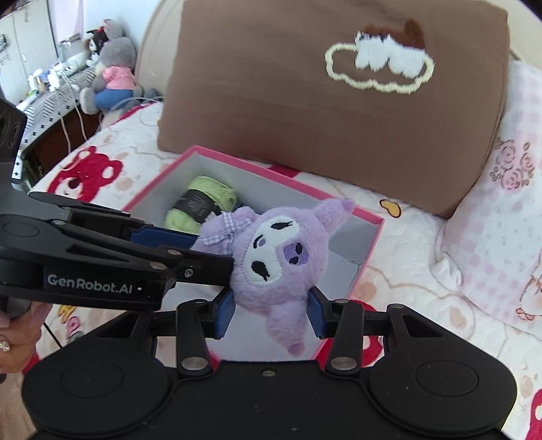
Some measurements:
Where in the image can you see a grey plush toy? x=108, y=74
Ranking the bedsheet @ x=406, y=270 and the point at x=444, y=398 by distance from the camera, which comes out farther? The bedsheet @ x=406, y=270
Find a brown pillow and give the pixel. x=338, y=112
